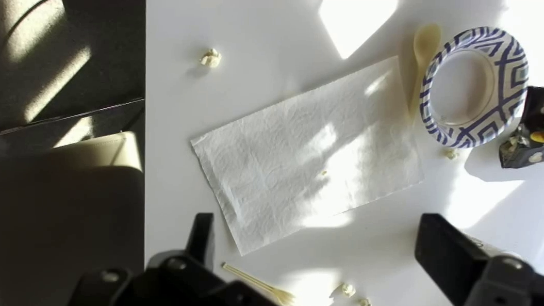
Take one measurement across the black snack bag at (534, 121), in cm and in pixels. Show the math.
True size ≈ 11.1 cm
Opposite edges: (534, 86), (534, 163)
Size in pixels = 163 - 86 = 77 px
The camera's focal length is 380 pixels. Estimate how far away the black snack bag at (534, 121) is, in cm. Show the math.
Depth = focal length · true size / size in pixels = 380 · 11.1 / 77 = 54.8 cm
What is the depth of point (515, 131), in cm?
52.1
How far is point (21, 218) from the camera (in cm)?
76.6
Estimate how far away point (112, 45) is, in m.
1.122
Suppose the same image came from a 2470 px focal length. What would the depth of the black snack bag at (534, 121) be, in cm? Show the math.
Depth = focal length · true size / size in pixels = 2470 · 11.1 / 77 = 356.1 cm
